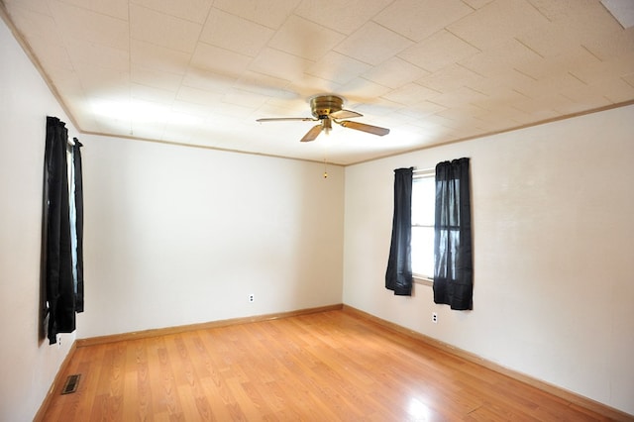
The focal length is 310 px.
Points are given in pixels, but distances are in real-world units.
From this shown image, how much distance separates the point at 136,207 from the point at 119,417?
234 centimetres

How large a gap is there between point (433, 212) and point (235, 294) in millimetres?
2966

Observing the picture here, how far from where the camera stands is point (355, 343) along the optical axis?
3.95 metres

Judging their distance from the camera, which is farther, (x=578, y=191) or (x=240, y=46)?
(x=578, y=191)

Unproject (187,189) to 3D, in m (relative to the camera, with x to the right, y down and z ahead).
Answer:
(-1.73, -0.28, 4.21)

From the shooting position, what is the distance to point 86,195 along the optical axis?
3.66 m

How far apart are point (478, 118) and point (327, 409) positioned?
111 inches

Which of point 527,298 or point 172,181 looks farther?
point 172,181

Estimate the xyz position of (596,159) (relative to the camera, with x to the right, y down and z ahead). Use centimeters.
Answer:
(234, -43, 263)

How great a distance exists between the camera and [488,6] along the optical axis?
1368 millimetres

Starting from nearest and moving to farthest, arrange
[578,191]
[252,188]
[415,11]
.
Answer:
[415,11], [578,191], [252,188]

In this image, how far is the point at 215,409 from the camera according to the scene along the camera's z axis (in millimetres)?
2504

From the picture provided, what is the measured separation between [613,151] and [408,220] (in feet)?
7.08

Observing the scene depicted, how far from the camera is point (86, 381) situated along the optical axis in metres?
2.88

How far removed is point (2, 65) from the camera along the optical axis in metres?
1.54

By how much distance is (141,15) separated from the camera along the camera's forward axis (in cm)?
148

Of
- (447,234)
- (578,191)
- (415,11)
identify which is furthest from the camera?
(447,234)

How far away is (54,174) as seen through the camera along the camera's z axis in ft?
7.64

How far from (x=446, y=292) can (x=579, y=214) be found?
1540 mm

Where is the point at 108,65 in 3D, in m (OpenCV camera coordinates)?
(-1.32, -0.92, 1.99)

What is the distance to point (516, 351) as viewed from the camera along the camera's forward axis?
310 cm

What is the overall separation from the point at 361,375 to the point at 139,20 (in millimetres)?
3265

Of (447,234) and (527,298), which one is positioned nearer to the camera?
(527,298)
